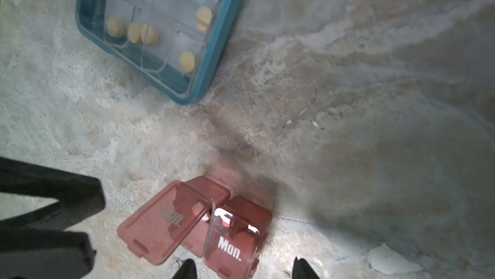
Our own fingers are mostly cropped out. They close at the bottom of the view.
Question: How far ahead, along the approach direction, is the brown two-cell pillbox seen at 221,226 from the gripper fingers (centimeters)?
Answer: around 1.7 cm

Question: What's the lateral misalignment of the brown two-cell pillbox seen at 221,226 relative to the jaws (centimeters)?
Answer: left: 0.9 cm

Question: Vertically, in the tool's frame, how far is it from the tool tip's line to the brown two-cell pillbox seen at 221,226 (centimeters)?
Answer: up: 1.0 cm

